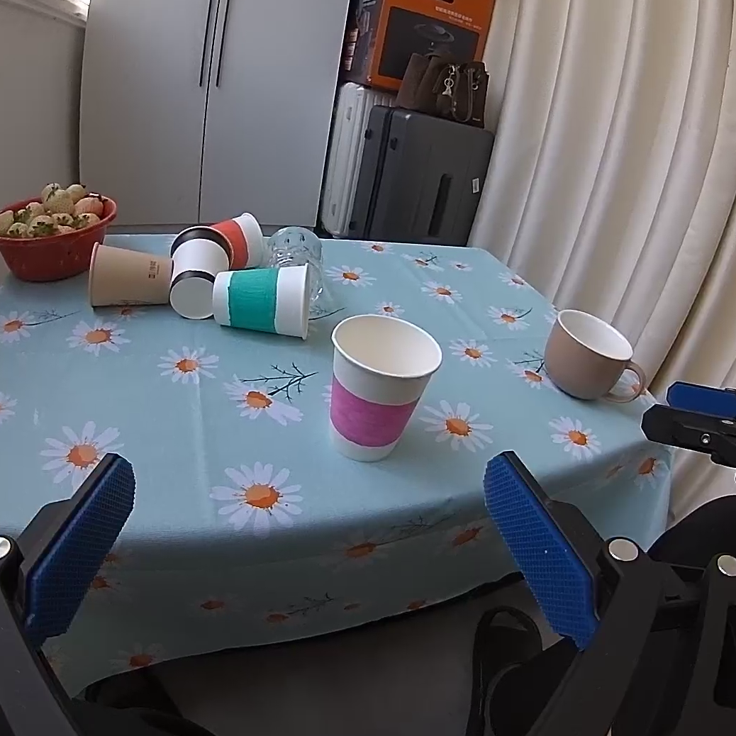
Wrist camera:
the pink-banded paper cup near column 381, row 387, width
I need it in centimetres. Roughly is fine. Maybe 6 cm.
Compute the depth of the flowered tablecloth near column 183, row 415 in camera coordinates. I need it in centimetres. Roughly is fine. 33 cm or so.
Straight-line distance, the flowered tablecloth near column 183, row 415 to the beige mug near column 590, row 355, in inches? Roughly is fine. It's about 15 in.
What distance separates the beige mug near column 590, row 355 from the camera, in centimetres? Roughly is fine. The beige mug near column 590, row 355 sits about 38 cm away.
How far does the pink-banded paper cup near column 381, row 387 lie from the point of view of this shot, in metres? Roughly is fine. Close to 0.27 m.
